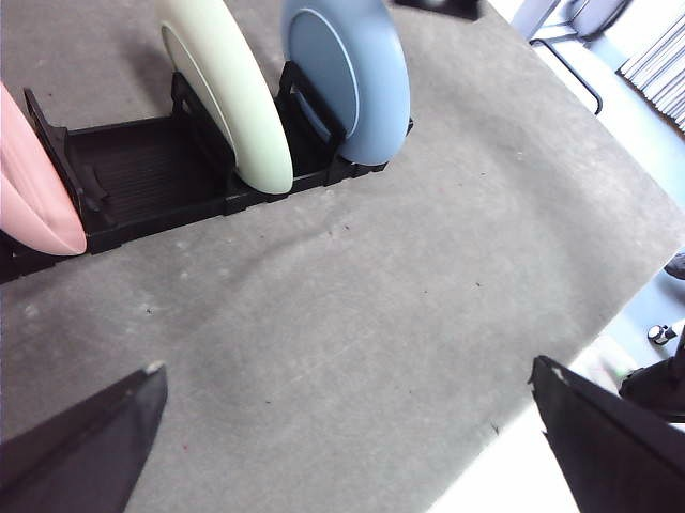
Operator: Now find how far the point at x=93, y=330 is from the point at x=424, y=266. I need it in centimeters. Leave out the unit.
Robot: 32.4
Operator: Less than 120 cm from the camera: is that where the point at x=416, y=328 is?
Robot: yes
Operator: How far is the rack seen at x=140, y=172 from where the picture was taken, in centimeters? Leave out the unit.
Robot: 44.9
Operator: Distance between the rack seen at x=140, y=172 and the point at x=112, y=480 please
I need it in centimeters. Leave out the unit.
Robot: 39.7
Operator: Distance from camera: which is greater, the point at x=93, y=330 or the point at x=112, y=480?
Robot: point at x=93, y=330
